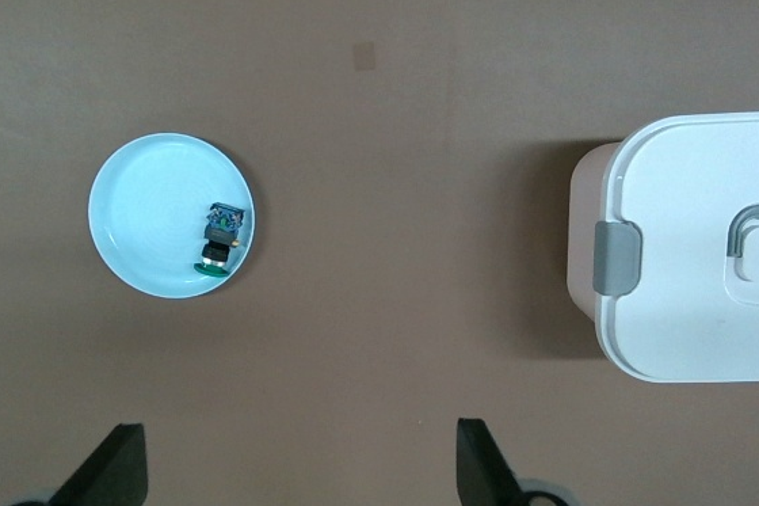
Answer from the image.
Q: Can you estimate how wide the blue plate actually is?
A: 7.2 in
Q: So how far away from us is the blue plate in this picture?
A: 23.3 in
